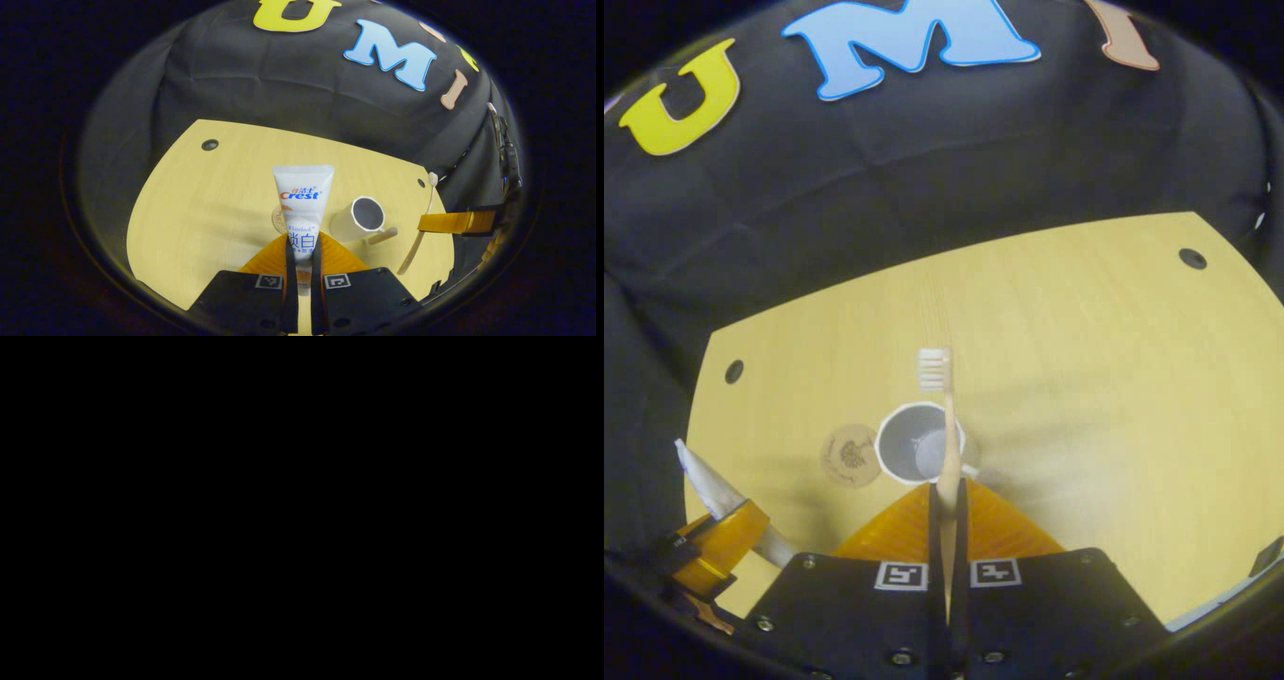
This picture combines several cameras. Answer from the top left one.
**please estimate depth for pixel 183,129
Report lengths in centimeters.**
Approx. 64.2 centimeters

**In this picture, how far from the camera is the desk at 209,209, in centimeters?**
Approx. 29.7 centimeters

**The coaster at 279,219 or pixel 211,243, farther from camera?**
The coaster at 279,219

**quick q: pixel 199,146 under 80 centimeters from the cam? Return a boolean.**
True

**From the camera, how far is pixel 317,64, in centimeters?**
Approx. 47.7 centimeters

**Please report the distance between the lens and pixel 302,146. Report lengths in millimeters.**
Approx. 547 millimeters

